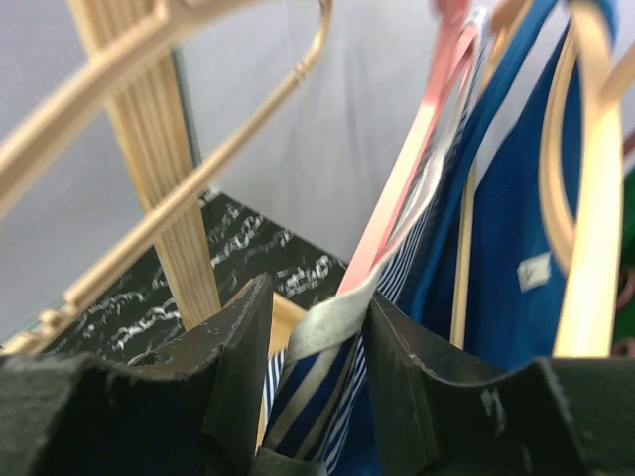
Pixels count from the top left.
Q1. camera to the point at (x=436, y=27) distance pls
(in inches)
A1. ~14.5 inches

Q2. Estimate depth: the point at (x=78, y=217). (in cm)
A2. ~61.0 centimetres

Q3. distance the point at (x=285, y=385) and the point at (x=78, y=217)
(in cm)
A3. ~61.9 centimetres

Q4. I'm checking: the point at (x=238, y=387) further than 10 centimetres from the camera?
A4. No

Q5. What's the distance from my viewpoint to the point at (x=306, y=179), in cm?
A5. ~62.0 centimetres

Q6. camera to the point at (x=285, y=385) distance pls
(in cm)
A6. ~12.3 centimetres

